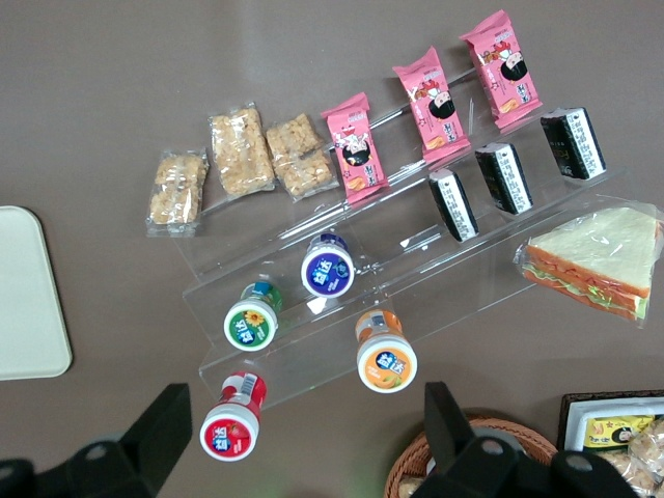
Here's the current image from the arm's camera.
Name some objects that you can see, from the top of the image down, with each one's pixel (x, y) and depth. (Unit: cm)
pink snack package: [495, 49], 46.5 cm
pink snack package: [424, 82], 47.1 cm
pink snack package: [349, 126], 48.0 cm
wrapped sandwich: [604, 259], 35.6 cm
clear acrylic display stand: [408, 263], 58.8 cm
white tray: [33, 339], 60.8 cm
orange labeled bottle: [386, 361], 36.9 cm
yellow snack package: [605, 433], 61.2 cm
brown wicker basket: [413, 461], 62.9 cm

